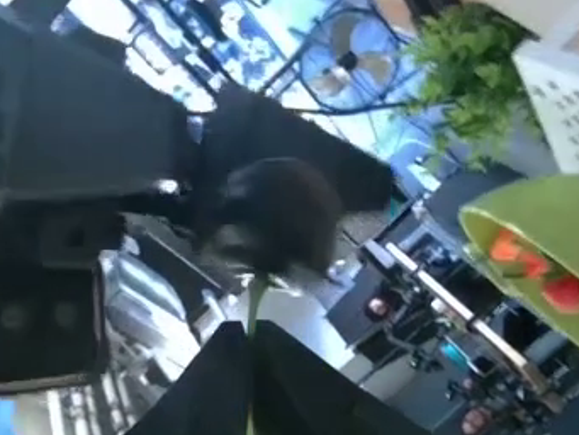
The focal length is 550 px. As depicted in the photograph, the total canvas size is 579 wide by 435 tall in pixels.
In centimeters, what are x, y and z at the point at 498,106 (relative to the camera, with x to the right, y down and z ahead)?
(15.3, -8.2, 44.3)

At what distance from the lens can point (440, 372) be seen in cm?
371.4

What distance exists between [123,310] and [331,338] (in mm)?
1741

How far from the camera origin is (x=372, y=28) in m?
3.164

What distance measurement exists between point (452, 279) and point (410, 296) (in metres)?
0.344

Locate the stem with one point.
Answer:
(253, 308)

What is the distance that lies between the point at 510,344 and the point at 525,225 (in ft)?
10.825

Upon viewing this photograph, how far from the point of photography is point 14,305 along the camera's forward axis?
16.3 centimetres

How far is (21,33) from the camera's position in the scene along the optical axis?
0.105m

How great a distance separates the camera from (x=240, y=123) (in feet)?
0.525

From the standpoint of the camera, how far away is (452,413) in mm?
3646

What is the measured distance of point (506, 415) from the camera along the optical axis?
3527mm

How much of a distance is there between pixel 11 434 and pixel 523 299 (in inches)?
94.07

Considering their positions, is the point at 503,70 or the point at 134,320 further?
the point at 134,320

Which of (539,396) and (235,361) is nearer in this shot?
(235,361)

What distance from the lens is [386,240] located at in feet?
14.060

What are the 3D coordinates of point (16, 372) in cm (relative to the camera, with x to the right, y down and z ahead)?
(-8.5, 4.8, 15.8)

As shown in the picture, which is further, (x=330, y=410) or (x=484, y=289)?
(x=484, y=289)
